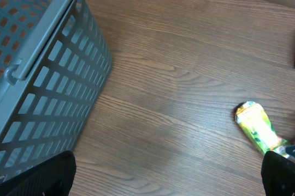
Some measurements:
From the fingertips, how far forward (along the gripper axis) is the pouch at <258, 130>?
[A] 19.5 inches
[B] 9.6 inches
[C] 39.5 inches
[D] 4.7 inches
[B] 9.6 inches
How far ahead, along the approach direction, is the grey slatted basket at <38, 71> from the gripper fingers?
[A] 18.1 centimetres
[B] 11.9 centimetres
[B] 11.9 centimetres
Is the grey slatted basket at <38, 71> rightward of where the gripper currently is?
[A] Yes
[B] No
[B] No
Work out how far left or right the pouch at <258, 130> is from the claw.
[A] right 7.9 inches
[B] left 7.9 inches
[A] right 7.9 inches
